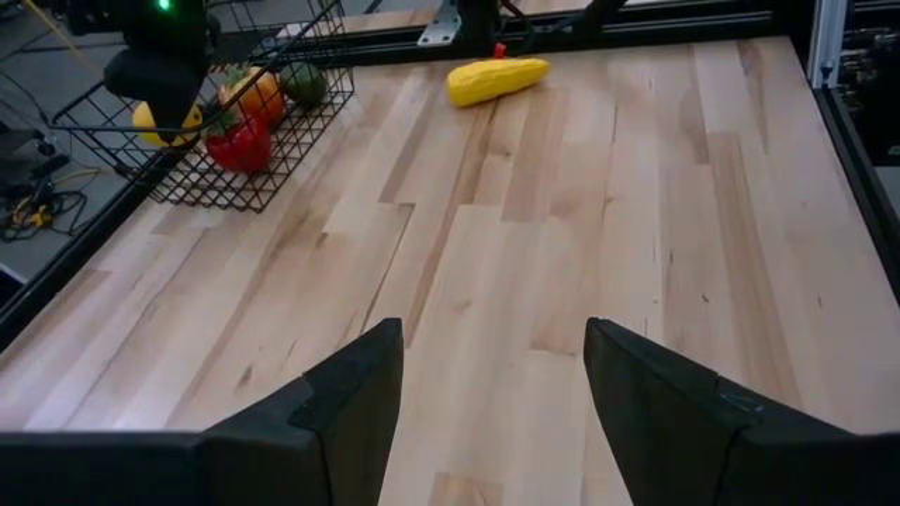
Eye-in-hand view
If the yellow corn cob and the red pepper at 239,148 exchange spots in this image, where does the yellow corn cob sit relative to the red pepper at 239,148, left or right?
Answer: Left
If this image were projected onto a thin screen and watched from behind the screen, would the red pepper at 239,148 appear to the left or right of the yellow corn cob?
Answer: Right
